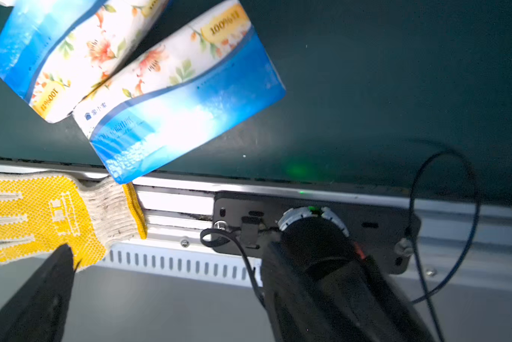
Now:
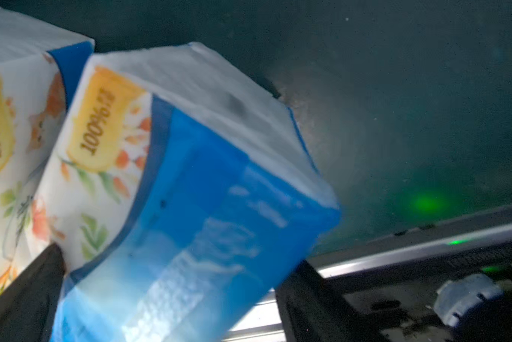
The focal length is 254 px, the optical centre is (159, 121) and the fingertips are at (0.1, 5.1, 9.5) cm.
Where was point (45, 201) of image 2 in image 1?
[166, 47]
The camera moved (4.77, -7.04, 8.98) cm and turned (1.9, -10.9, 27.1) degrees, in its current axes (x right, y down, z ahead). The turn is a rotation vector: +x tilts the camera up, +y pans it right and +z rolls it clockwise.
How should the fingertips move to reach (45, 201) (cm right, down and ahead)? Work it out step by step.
In image 1: (166, 47)
Lens distortion: small, but non-square pixels can throw off triangulation
Estimated depth ≈ 8.7 cm
Right of the camera = (x − centre x) × depth / focal length = (45 − 159) × 8.7 / 254 = -3.9 cm
Down from the camera = (y − centre y) × depth / focal length = (201 − 121) × 8.7 / 254 = 2.7 cm
Offset = (right, down, depth) − fingertips = (-3.9, 2.7, 8.7) − (0.1, 5.1, 9.5) = (-4.0, -2.4, -0.8) cm
Between the fingers? no
